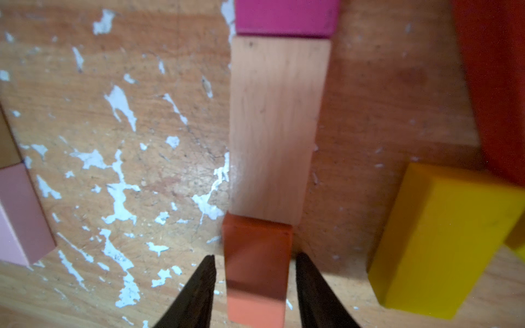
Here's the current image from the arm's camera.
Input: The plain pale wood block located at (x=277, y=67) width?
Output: Approx. 2.9 centimeters.
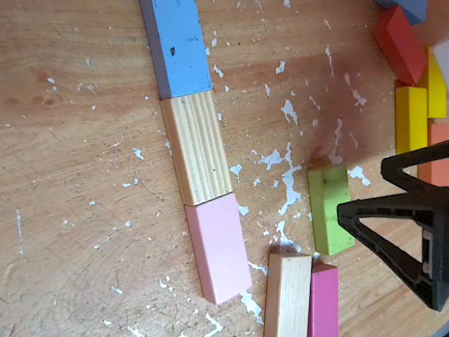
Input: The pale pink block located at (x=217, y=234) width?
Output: Approx. 3.2 centimeters.
